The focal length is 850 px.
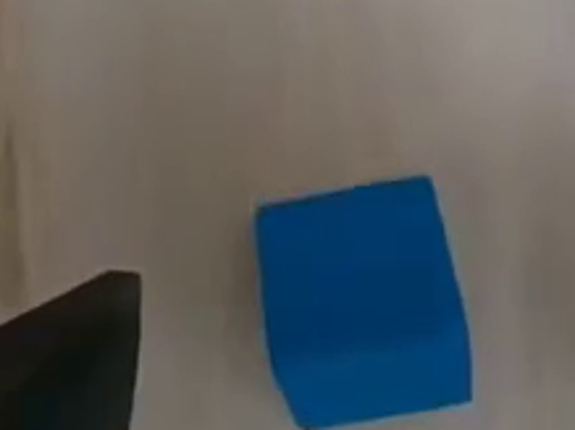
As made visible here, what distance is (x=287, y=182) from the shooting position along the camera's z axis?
0.478 ft

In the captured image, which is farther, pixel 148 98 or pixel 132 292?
pixel 148 98

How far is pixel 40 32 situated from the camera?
144 millimetres

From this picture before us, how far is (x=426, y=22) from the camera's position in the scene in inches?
5.53

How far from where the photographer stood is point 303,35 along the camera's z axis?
0.466ft

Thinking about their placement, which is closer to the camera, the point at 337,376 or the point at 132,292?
the point at 132,292

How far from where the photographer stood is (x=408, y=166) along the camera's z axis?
0.144m

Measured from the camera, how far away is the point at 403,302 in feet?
0.418

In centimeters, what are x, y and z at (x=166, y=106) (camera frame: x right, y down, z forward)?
(-2.1, -1.9, 14.5)

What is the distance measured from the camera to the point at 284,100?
14.4 cm

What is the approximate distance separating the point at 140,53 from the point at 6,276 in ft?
0.149

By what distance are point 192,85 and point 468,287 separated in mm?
58

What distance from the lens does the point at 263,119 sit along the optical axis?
0.474 ft

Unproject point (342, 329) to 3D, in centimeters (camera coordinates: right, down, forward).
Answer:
(0.8, 1.7, 12.7)

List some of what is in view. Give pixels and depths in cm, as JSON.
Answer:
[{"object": "small blue block", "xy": [366, 302], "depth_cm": 12.9}]

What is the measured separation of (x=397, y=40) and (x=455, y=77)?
0.012 meters

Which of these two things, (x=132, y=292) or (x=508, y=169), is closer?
(x=132, y=292)
